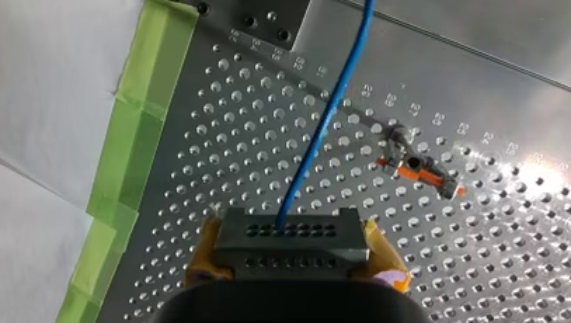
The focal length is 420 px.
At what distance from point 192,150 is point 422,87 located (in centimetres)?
20.3

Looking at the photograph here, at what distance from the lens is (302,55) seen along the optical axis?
34.8 cm

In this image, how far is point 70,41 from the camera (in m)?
0.388

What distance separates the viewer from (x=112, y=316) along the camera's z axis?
429 millimetres

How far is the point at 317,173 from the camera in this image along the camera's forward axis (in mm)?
362

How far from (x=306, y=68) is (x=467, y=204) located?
17.3 centimetres

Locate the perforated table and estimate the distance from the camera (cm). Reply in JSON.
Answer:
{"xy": [232, 156], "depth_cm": 37.5}

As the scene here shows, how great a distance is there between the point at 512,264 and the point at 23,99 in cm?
46.6

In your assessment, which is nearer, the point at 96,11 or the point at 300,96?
the point at 300,96

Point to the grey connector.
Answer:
(292, 240)

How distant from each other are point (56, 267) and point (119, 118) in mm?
177

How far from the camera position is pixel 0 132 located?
42.4 cm

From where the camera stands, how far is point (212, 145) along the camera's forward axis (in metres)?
0.377

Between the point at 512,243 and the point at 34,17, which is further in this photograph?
the point at 34,17

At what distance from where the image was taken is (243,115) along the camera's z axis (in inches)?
14.44

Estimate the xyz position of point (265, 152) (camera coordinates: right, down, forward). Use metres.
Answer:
(-0.017, -0.008, 0.368)

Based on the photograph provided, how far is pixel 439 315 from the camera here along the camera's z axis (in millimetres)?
363

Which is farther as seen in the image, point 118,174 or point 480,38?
point 118,174

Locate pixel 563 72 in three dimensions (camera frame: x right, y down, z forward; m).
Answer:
(0.204, -0.065, 0.313)
